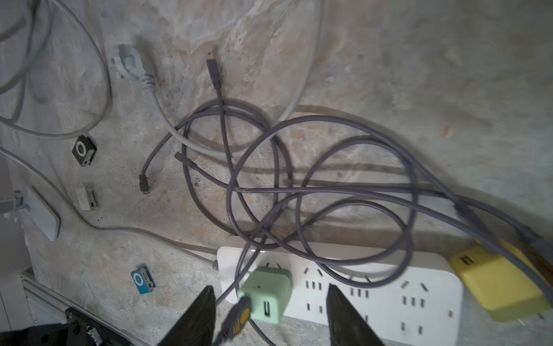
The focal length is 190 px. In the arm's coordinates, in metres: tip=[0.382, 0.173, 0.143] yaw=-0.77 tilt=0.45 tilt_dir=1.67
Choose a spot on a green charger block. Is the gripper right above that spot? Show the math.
Green charger block: pixel (268, 285)
Spot straight below the gripper: (310, 212)
Error right in the picture ≈ -0.030 m
Error up in the picture ≈ -0.057 m
Picture right, in the arm's axes = (cos(yaw), sin(yaw)) = (cos(-0.77), sin(-0.77)) = (0.718, -0.696)
Picture up, in the arm's axes = (-sin(yaw), cos(yaw)) = (0.696, 0.718)
Move = error right × picture right + error up × picture up = -0.030 × (0.718, -0.696) + (-0.057) × (0.696, 0.718) = (-0.061, -0.020) m
Goal = tip + move = (0.382, 0.173) + (-0.061, -0.020) = (0.321, 0.153) m
Length of the move = √((-0.061)² + (-0.020)²) = 0.064 m
Lined up (within 0.02 m)? 0.064 ≥ 0.02, so no
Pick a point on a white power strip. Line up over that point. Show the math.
White power strip: pixel (409, 310)
Spot straight below the gripper: (310, 212)
Error right in the picture ≈ 0.094 m
Error up in the picture ≈ -0.064 m
Picture right, in the arm's axes = (cos(yaw), sin(yaw)) = (cos(-0.77), sin(-0.77)) = (0.718, -0.696)
Picture up, in the arm's axes = (-sin(yaw), cos(yaw)) = (0.696, 0.718)
Move = error right × picture right + error up × picture up = 0.094 × (0.718, -0.696) + (-0.064) × (0.696, 0.718) = (0.023, -0.111) m
Goal = tip + move = (0.382, 0.173) + (0.023, -0.111) = (0.405, 0.062) m
Length of the move = √(0.023² + (-0.111)²) = 0.113 m
Lined up before moving (within 0.02 m)? 0.113 ≥ 0.02, so no
